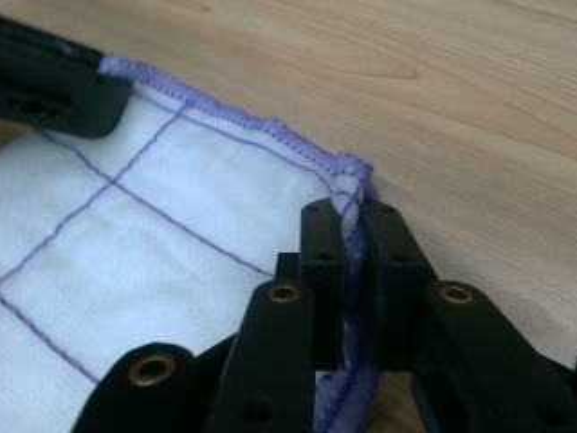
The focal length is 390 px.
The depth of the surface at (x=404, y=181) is 12.4 cm.
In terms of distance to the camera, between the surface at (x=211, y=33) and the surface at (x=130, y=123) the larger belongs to the surface at (x=211, y=33).
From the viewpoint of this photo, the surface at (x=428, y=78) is 14.0 cm away.
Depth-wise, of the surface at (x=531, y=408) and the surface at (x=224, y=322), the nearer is the surface at (x=531, y=408).
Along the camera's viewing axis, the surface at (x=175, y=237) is 10.6 cm out.
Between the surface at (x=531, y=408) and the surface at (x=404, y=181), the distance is 8.6 cm.
